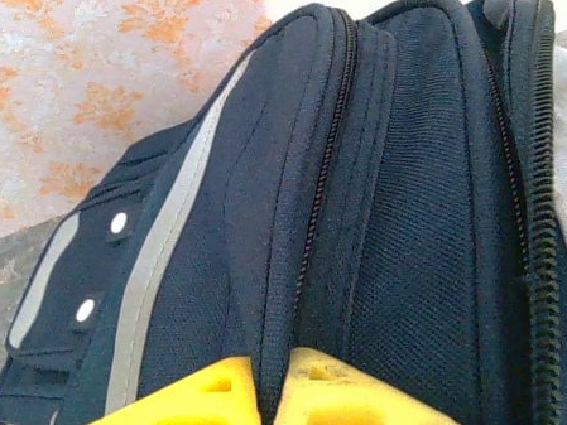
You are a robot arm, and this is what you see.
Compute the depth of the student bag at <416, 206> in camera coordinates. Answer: About 0.103 meters from the camera.
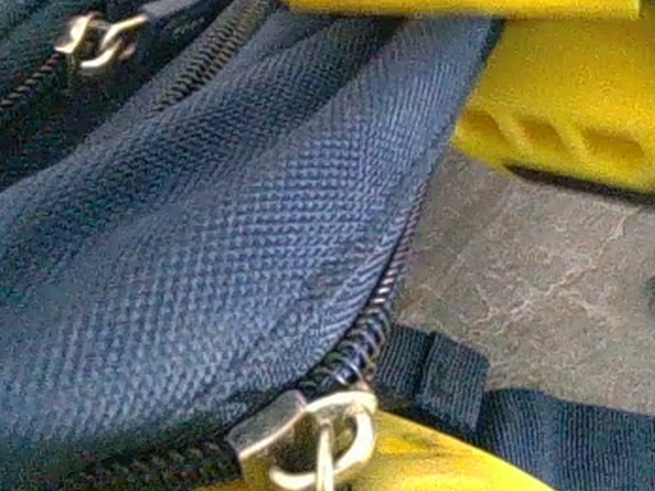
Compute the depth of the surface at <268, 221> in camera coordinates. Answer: About 0.076 meters from the camera.
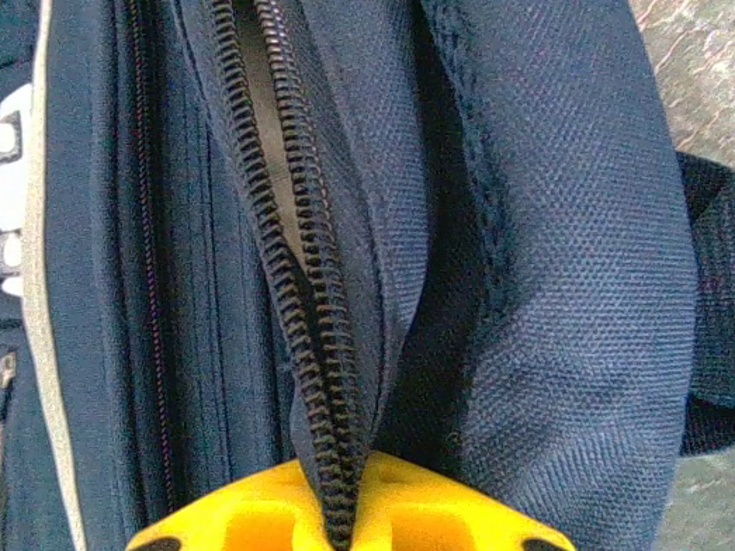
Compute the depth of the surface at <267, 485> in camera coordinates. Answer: About 0.076 meters from the camera.
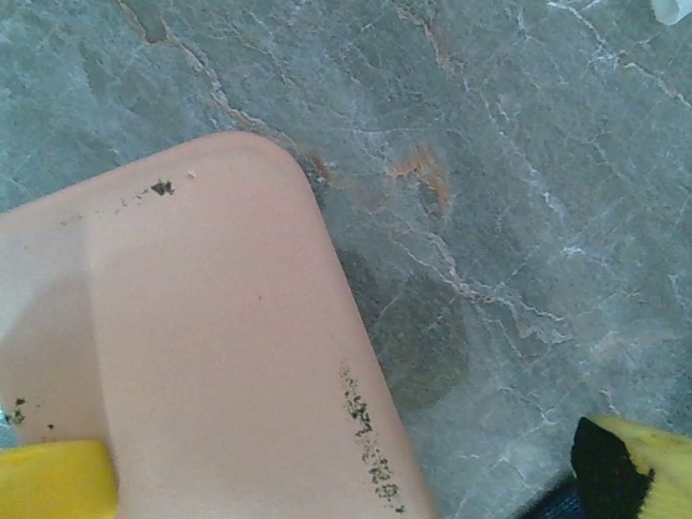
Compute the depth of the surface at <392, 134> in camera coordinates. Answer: About 0.119 meters from the camera.
